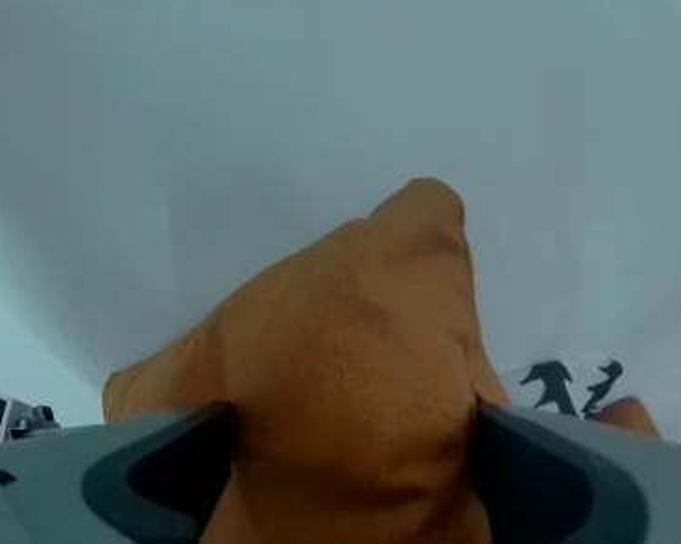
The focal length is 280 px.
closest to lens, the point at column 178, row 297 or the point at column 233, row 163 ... the point at column 233, row 163
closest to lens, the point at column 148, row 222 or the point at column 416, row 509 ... the point at column 416, row 509
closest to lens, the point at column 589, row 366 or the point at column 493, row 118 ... the point at column 493, row 118
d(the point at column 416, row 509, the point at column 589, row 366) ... 0.176 m
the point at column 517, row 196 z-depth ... 0.103 m
